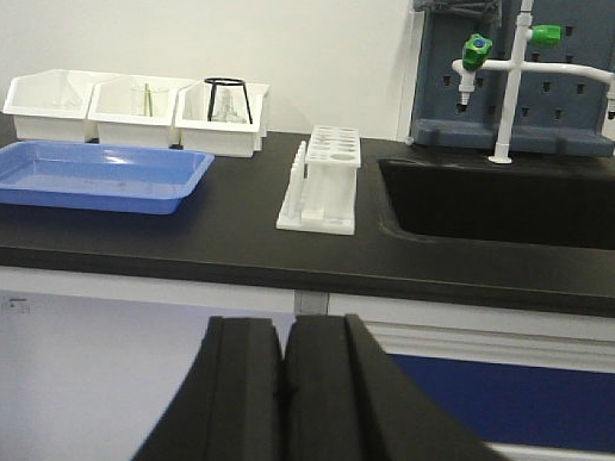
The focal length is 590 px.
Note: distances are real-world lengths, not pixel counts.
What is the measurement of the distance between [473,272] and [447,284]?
0.049m

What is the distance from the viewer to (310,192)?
29.98 inches

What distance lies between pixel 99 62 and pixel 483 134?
2.779 feet

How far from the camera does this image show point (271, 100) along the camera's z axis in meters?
1.318

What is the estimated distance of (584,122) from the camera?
4.195 ft

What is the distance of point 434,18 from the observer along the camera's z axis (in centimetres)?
121.5

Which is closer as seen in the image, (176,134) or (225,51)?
(176,134)

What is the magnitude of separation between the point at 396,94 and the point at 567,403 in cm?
77.9

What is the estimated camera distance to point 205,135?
1067 millimetres

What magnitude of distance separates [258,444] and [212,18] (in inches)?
50.75

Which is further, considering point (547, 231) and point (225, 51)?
point (225, 51)

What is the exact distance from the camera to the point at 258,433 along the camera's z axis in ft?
0.279

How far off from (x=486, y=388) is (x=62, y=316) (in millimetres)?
771

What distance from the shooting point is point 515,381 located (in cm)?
70.0

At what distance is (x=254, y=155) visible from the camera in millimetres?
1103

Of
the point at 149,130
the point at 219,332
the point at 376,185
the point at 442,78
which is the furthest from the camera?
the point at 442,78

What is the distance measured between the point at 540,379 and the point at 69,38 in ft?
3.781

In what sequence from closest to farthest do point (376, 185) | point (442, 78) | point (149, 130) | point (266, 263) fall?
point (266, 263), point (376, 185), point (149, 130), point (442, 78)

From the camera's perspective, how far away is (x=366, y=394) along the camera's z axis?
94 millimetres

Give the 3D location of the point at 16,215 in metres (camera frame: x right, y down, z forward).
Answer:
(-0.366, -0.019, 0.736)

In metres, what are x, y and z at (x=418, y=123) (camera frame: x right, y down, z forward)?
(0.237, -0.227, 1.261)

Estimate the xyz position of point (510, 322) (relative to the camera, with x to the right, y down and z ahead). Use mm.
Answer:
(220, 100, 664)

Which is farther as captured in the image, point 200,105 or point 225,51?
point 225,51
